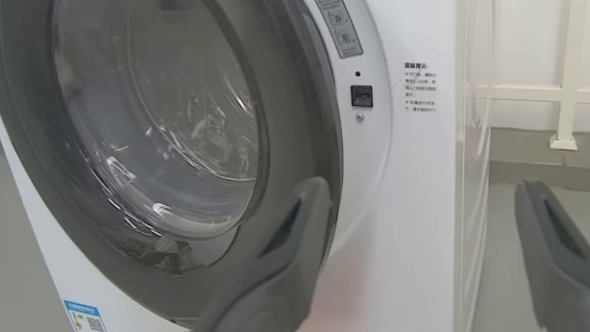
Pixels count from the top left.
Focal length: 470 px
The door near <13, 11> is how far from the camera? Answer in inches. 22.5 inches.
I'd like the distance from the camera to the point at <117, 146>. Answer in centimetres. 66.2 centimetres.
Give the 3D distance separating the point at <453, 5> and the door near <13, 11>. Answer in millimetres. 467 millimetres.
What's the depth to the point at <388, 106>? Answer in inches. 18.1 inches.
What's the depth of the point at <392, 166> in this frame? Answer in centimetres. 47.0 centimetres.
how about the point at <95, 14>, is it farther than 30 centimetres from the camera Yes.
